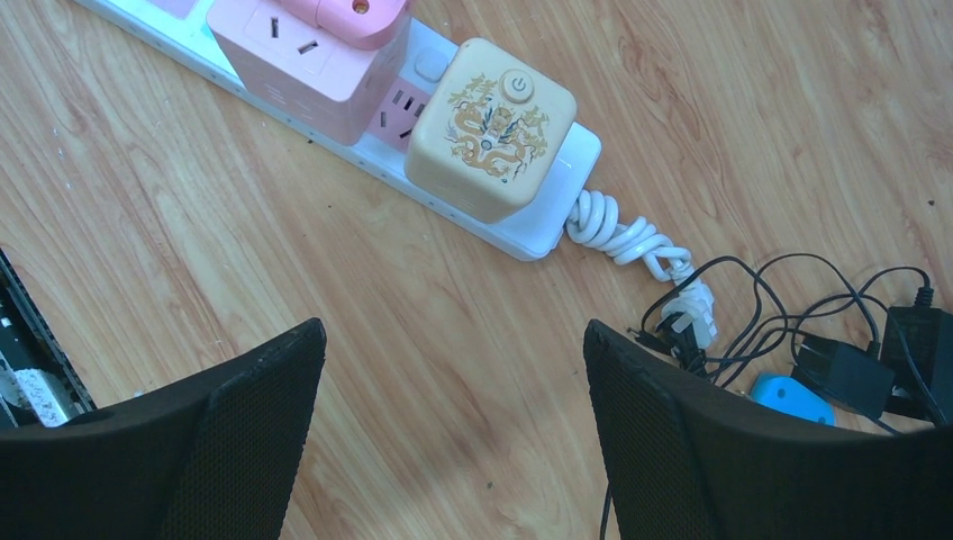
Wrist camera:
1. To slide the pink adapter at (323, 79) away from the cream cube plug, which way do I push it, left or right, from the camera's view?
left
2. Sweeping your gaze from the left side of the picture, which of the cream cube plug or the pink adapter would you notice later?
the cream cube plug
